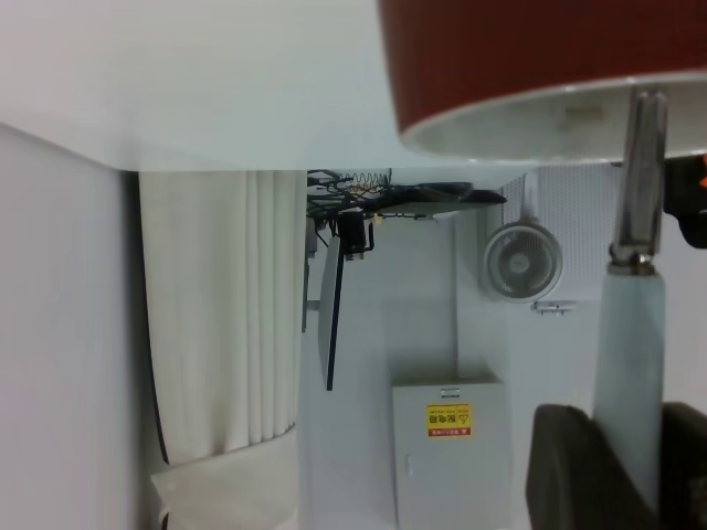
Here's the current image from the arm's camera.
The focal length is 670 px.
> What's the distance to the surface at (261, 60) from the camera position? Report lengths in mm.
359mm
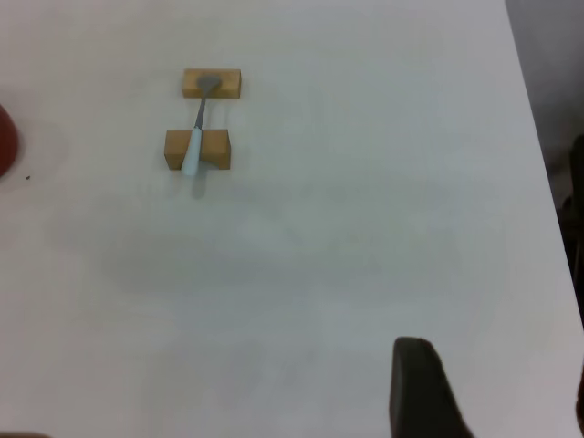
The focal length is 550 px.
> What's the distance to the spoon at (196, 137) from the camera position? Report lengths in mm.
532mm
